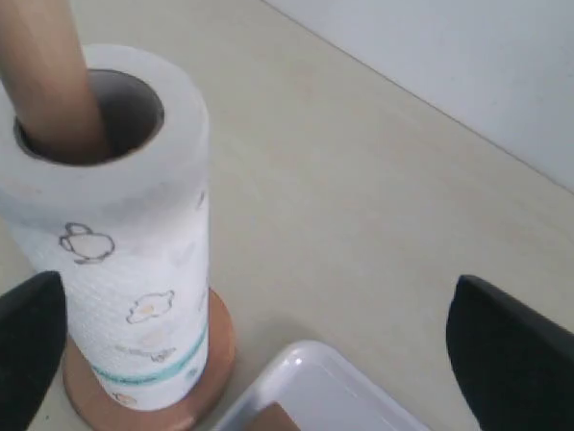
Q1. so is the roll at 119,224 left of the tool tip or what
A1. Yes

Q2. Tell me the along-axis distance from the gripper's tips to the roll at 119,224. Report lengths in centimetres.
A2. That'd be 2.7cm.

